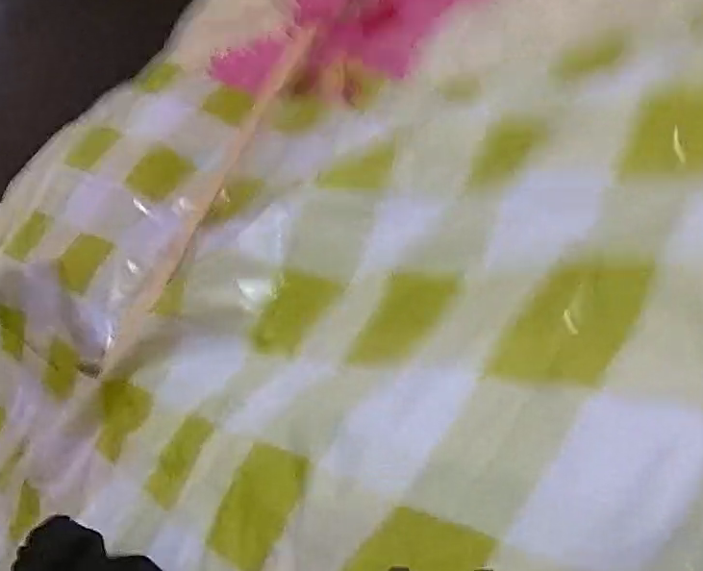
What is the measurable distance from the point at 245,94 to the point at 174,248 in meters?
0.197

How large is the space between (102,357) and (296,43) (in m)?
0.385

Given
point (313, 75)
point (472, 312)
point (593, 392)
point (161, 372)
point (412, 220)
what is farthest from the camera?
point (313, 75)

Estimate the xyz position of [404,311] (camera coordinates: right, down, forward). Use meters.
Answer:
(0.025, 0.013, 0.342)

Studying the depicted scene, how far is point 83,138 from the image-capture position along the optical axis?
734mm

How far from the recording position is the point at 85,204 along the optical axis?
2.190 feet

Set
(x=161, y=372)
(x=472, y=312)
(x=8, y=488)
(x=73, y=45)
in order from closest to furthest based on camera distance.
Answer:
(x=472, y=312), (x=161, y=372), (x=8, y=488), (x=73, y=45)

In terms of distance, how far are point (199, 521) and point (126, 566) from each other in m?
0.047

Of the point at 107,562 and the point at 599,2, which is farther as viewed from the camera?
the point at 599,2

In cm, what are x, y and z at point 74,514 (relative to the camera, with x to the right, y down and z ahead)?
(-19.9, 15.2, 45.7)

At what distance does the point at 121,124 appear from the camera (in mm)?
719

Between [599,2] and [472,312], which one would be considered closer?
[472,312]

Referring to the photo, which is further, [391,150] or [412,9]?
[412,9]

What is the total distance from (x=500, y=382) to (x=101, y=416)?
350 mm

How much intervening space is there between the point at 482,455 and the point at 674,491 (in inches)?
3.02

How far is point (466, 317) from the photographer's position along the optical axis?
0.300 metres

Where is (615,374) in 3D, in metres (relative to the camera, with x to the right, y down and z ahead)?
(0.085, 0.027, 0.218)

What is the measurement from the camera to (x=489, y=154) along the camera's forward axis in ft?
1.293

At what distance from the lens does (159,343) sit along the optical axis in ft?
1.565

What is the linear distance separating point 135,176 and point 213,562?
0.457m

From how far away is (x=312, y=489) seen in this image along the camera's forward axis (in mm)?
287

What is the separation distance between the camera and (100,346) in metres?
0.579

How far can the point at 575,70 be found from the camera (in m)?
0.409
